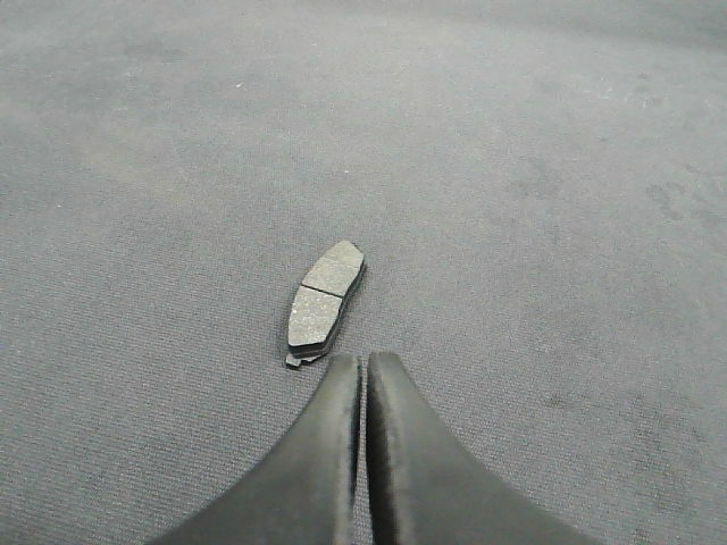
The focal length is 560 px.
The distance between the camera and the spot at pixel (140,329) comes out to 38 cm.
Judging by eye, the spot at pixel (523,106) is 60 cm from the camera.
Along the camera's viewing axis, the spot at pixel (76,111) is 56 cm out.
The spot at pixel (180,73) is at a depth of 62 cm.
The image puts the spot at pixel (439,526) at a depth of 6 cm.
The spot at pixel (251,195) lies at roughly 48 cm from the camera.
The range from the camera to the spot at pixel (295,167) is 51 cm.
